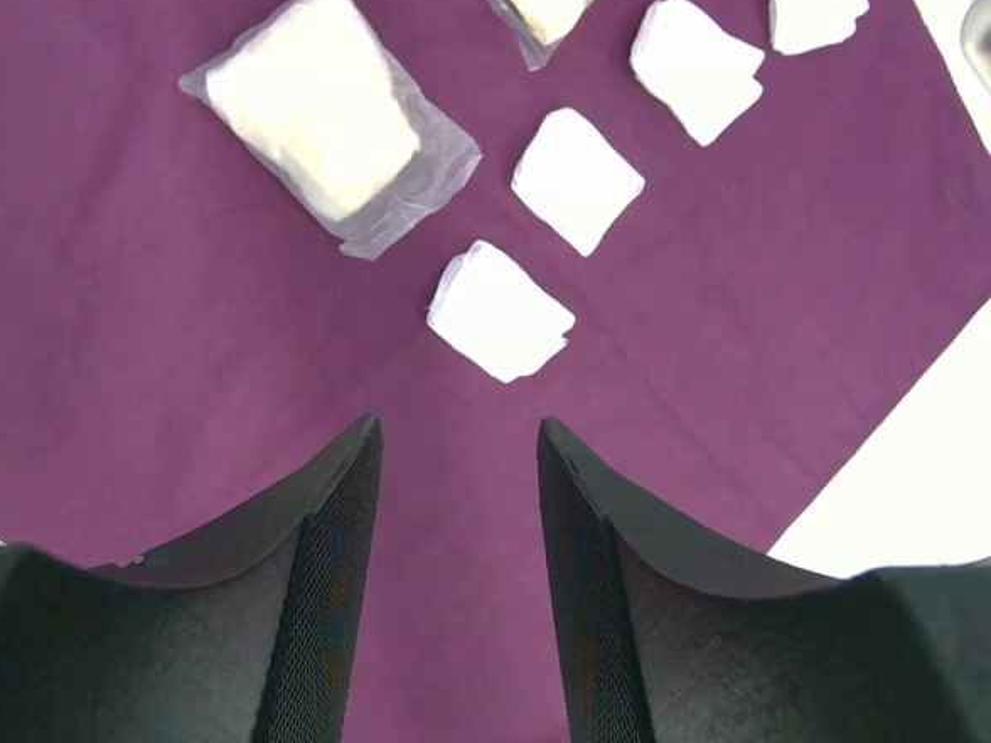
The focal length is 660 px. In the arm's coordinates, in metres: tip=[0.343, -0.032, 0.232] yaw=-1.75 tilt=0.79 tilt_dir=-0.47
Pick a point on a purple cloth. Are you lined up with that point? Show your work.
Purple cloth: at (115, 356)
Spot straight below the gripper: (352, 336)
Gap right in the image ~ -0.118 m
Gap up in the image ~ -0.006 m
Image right, in the arm's axes = (cos(yaw), sin(yaw)) = (cos(-1.75), sin(-1.75)) = (-0.178, -0.984)
Image up, in the arm's axes = (-sin(yaw), cos(yaw)) = (0.984, -0.178)
Move = gap right * image right + gap up * image up = -0.118 * (-0.178, -0.984) + (-0.006) * (0.984, -0.178) = (0.015, 0.117) m
Target = tip + move = (0.343, -0.032) + (0.015, 0.117) = (0.358, 0.085) m
Distance to move = sqrt(0.015**2 + 0.117**2) = 0.118 m
Lined up (within 0.02 m)? 0.118 >= 0.02, so no
